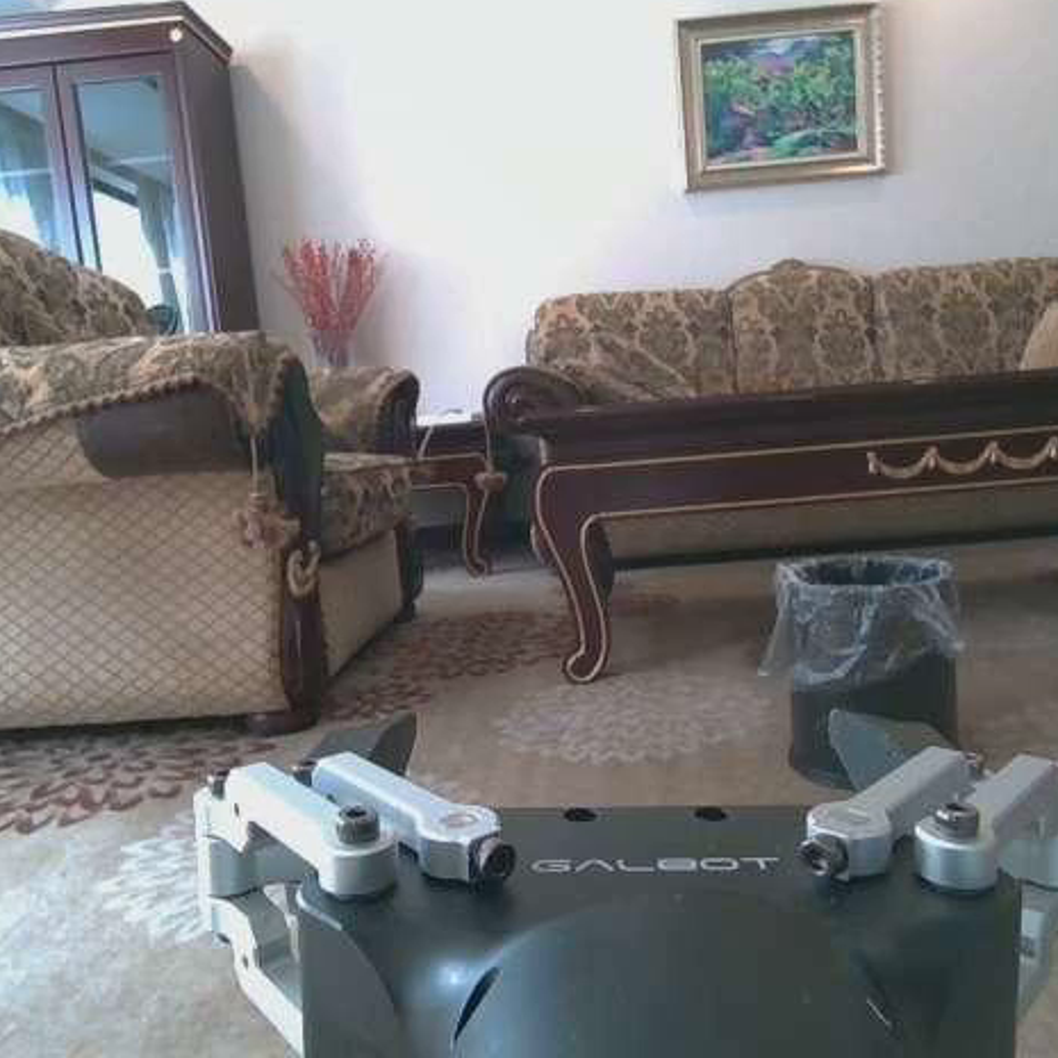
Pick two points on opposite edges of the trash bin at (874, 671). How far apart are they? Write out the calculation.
Real span ≈ 23.3 cm
Edge pixels: (761, 671), (954, 671)
Apparent span = 954 - 761 = 193 px
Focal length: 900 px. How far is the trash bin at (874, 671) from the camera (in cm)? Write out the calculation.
Distance from the camera = focal length × real span / apparent span = 900 × 23.3 / 193 = 108.7 cm
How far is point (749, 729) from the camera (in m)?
1.368
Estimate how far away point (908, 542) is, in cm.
272.6
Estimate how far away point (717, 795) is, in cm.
114.9
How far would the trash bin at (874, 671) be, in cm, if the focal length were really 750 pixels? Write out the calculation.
Distance from the camera = focal length × real span / apparent span = 750 × 23.3 / 193 = 90.5 cm
